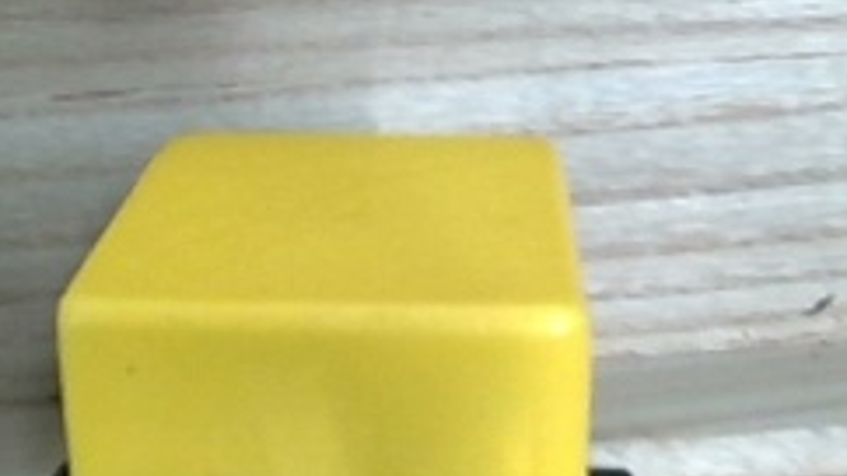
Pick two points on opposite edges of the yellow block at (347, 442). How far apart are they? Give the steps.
Real size ~ 5.0 cm
Endpoints: (71, 442), (586, 442)
Size in pixels = 586 - 71 = 515 px
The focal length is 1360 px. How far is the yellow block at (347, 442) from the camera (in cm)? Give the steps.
Distance = focal length * real size / size in pixels = 1360 * 5.0 / 515 = 13.2 cm
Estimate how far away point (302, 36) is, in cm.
24.9
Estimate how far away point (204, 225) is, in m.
0.147
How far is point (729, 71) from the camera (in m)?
0.255
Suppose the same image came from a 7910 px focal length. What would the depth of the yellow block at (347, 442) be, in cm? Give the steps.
Distance = focal length * real size / size in pixels = 7910 * 5.0 / 515 = 76.8 cm
